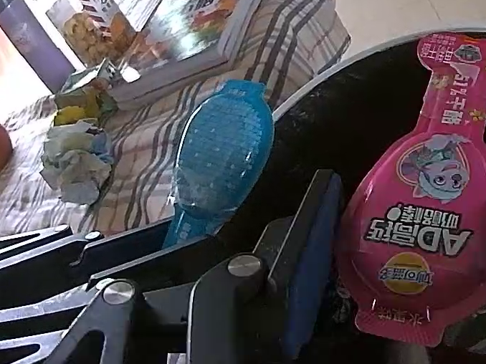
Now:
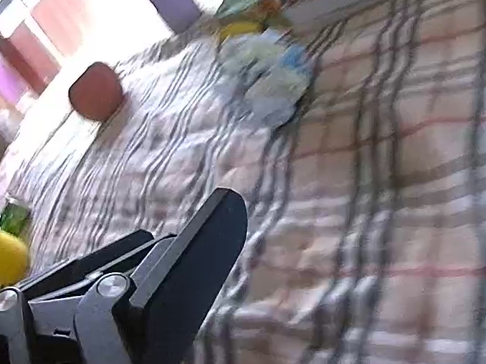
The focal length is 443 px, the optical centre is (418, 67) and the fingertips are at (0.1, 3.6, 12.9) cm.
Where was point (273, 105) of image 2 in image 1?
[80, 188]
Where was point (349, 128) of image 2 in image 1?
[124, 216]
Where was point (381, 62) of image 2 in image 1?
[156, 155]
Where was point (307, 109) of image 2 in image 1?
[107, 192]
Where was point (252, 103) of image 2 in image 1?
[64, 187]
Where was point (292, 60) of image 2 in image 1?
[99, 147]
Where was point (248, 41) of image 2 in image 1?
[61, 133]
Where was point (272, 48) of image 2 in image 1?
[82, 137]
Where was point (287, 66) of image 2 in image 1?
[93, 153]
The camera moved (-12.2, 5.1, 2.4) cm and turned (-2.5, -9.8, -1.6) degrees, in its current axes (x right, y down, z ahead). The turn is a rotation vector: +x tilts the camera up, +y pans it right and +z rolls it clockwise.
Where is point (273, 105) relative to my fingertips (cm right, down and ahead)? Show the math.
Same point in image 1: (80, 188)
Lens distortion: too large to triangulate
Estimated depth ≈ 28.0 cm
Right of the camera ≈ -9.5 cm
Down from the camera ≈ 2.5 cm
From the fingertips = (right, down, depth) − fingertips = (-9.5, 2.5, 28.0) − (0.1, 3.6, 12.9) = (-9.6, -1.1, 15.1) cm
Between the fingers? no
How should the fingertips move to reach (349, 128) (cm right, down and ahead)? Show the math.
Same point in image 1: (124, 216)
Lens distortion: too large to triangulate
Estimated depth ≈ 26.0 cm
Right of the camera = (x − centre x) × depth ÷ focal length = (349 − 418) × 26.0 ÷ 443 = -4.0 cm
Down from the camera = (y − centre y) × depth ÷ focal length = (128 − 67) × 26.0 ÷ 443 = 3.6 cm
From the fingertips = (right, down, depth) − fingertips = (-4.0, 3.6, 26.0) − (0.1, 3.6, 12.9) = (-4.1, 0.0, 13.1) cm
Between the fingers? no
